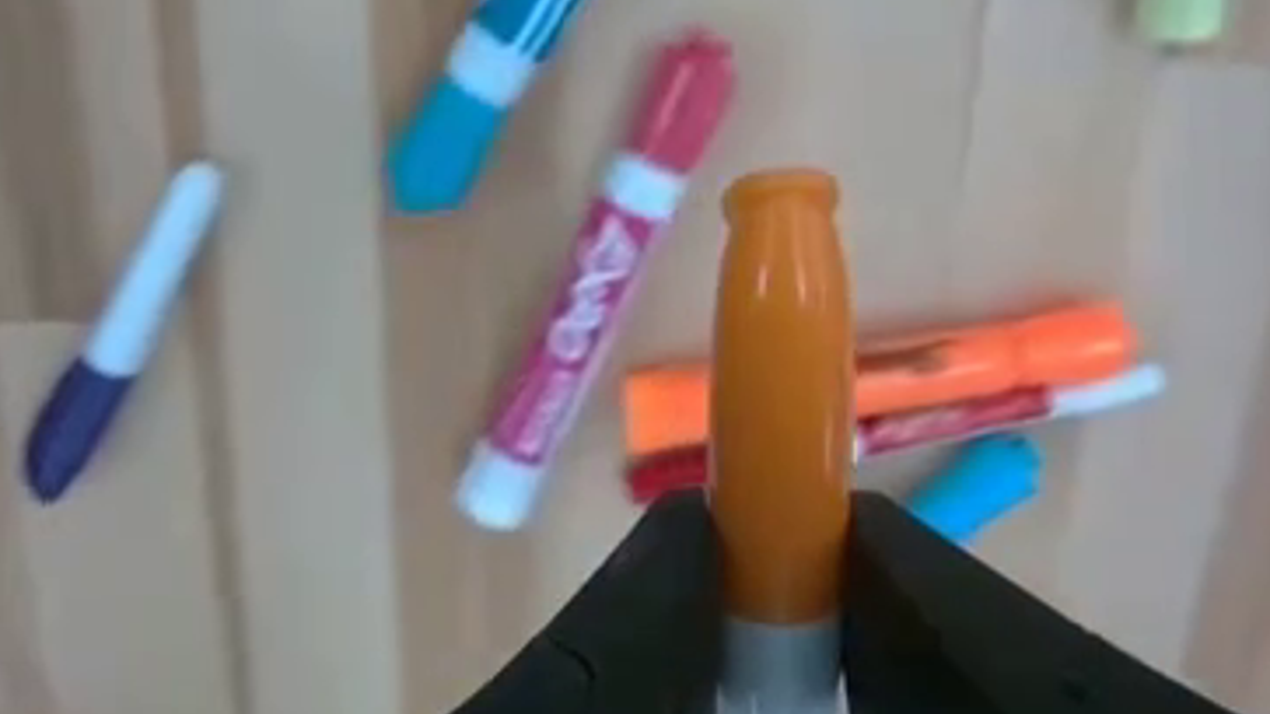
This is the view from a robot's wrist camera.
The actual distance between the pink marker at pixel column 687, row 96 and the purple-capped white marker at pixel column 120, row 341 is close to 134 millimeters.
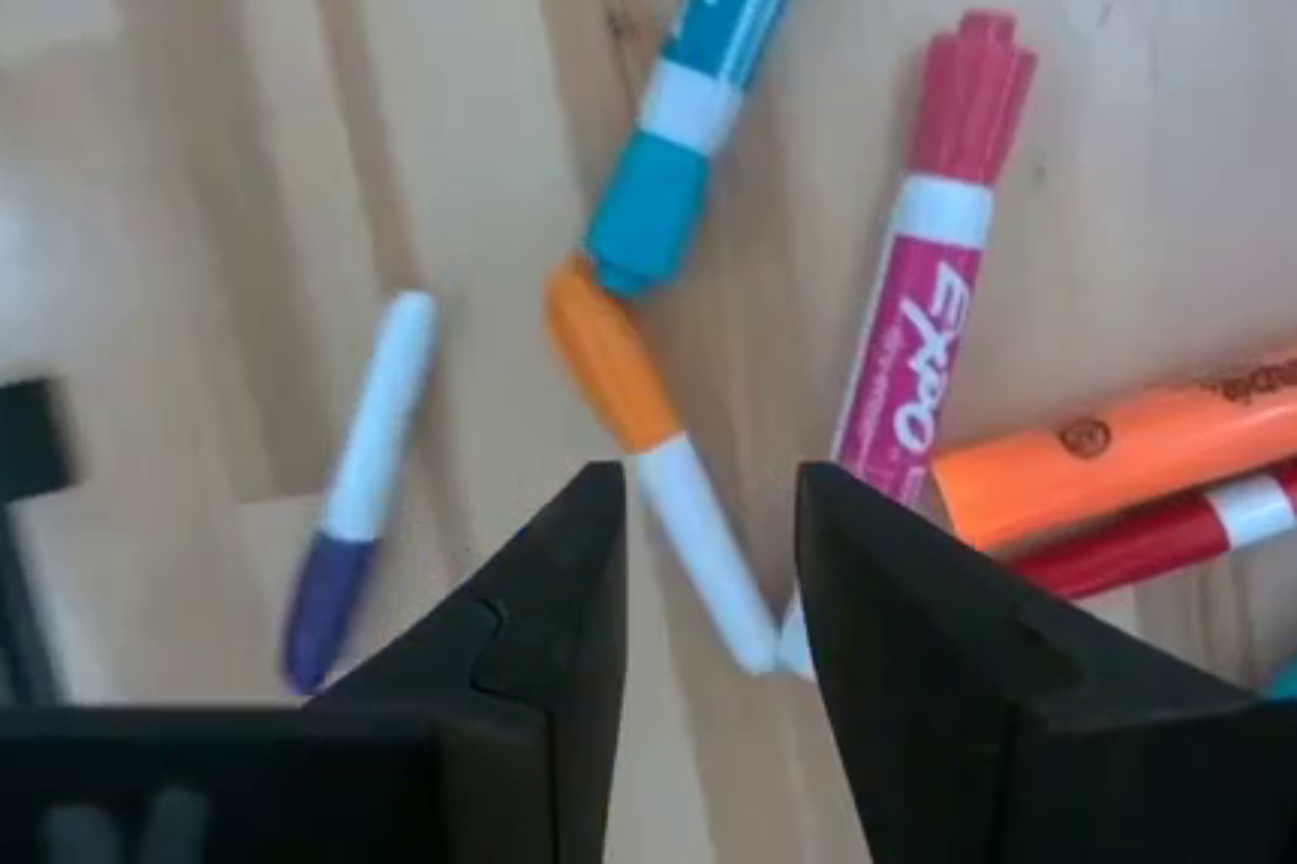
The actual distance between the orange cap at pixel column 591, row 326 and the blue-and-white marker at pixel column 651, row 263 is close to 18 millimeters.
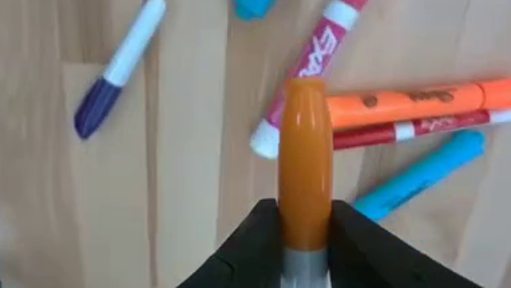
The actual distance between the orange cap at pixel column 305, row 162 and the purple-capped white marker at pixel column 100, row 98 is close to 172 millimeters.
